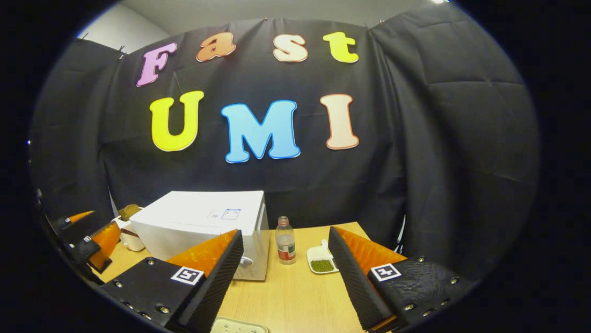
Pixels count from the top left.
| depth at the spot at pixel (250, 247) (millimetres) | 365 |
| depth reading for the spot at pixel (318, 48) (millimetres) | 736 |
| the spot at pixel (303, 80) camera depth (millimetres) | 733 |
| the spot at pixel (347, 112) depth value (millimetres) | 761 |
| camera-to-spot at pixel (178, 164) distance (millimetres) | 684 |
| the spot at pixel (178, 164) → the spot at pixel (250, 247) length (millimetres) | 600 |
| distance from camera to the spot at pixel (241, 132) (millimetres) | 712 |
| sensor-to-spot at pixel (258, 144) distance (millimetres) | 725 |
